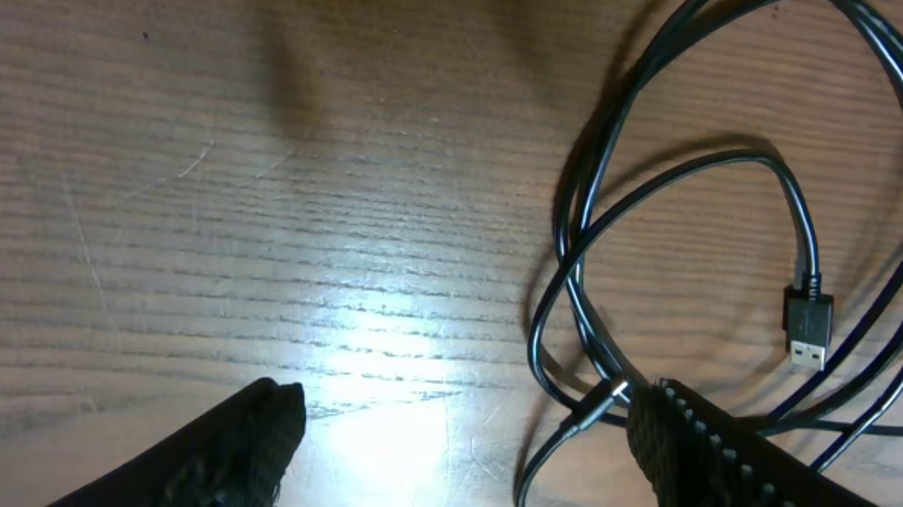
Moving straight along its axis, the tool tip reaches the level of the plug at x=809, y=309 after 9 centimetres.
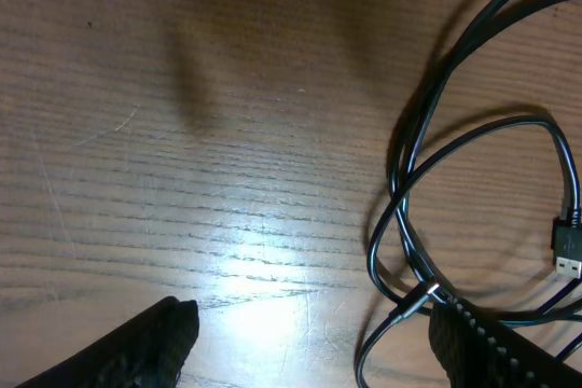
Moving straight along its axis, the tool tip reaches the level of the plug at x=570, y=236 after 9 centimetres.
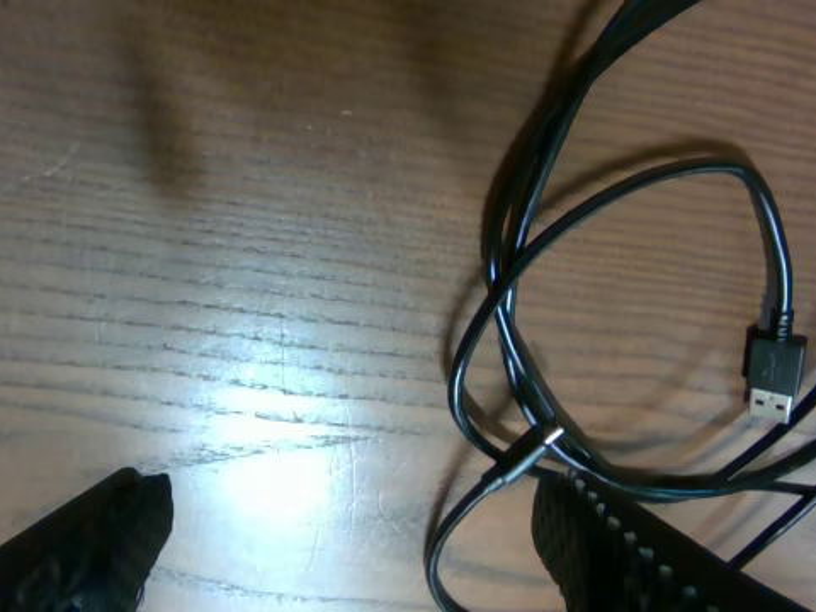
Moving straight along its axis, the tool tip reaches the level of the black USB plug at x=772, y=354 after 9 centimetres.
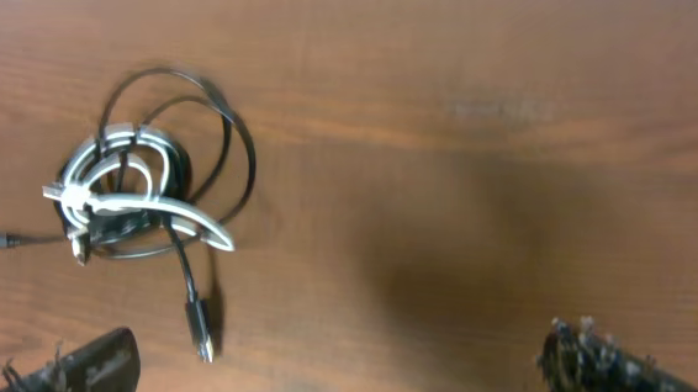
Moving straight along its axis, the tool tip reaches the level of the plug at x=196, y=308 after 14 centimetres.
